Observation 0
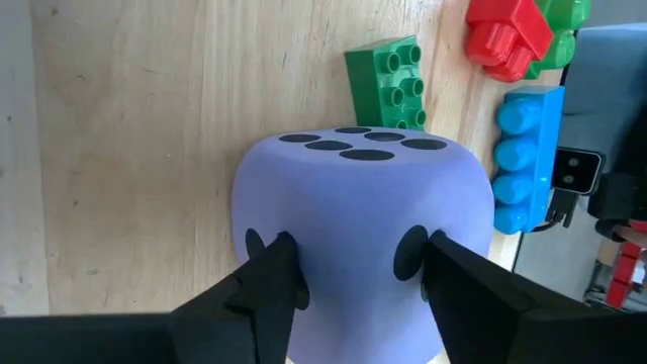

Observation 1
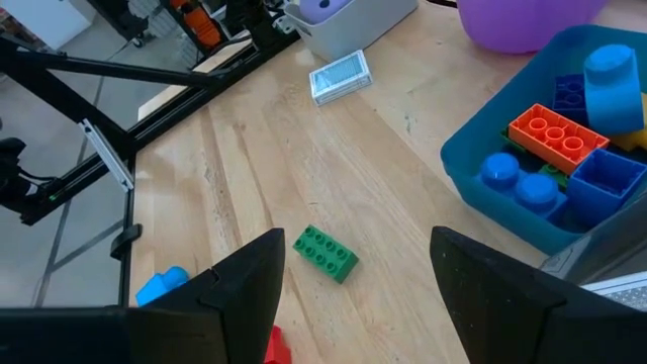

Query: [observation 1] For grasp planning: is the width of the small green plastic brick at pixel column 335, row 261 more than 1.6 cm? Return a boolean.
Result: True
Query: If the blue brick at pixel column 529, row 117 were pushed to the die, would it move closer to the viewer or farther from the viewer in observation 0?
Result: closer
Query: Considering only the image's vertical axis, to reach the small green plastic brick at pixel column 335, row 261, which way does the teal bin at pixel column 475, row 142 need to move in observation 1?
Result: down
